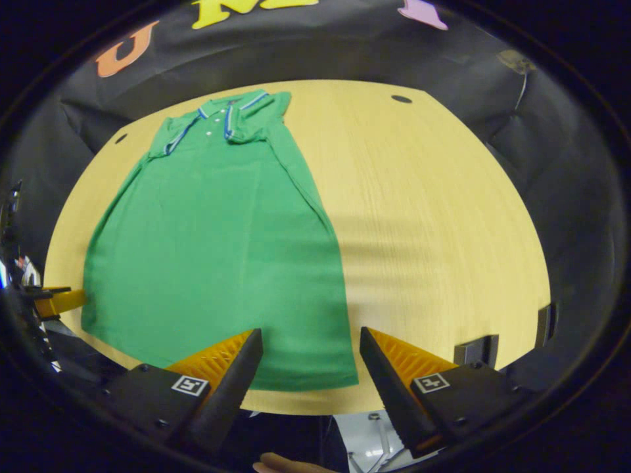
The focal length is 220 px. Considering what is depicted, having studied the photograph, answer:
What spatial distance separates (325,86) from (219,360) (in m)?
0.642

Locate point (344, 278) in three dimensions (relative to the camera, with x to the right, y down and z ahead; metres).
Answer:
(0.028, 0.044, 0.194)

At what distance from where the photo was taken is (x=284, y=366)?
15.2cm

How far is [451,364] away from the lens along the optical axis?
7.5cm

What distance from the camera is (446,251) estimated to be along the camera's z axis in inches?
8.05

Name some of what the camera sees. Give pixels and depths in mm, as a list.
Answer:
- shirt [221, 249]: 206 mm

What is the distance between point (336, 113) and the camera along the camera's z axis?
0.348 meters

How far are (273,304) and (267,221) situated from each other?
3.87 inches

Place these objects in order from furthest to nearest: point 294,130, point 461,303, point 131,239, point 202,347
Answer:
point 294,130
point 131,239
point 461,303
point 202,347

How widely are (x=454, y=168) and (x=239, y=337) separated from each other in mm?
373

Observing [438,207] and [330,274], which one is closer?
[330,274]

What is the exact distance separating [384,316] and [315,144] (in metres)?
0.276

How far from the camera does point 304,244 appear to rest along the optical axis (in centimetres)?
21.0

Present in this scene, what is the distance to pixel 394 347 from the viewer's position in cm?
10.6

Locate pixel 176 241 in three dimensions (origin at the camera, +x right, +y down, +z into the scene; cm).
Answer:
(-16.2, 0.6, 21.0)

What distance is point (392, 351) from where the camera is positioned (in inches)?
3.99

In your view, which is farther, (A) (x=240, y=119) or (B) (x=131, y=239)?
(A) (x=240, y=119)

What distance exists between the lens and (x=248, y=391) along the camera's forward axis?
5.46 inches
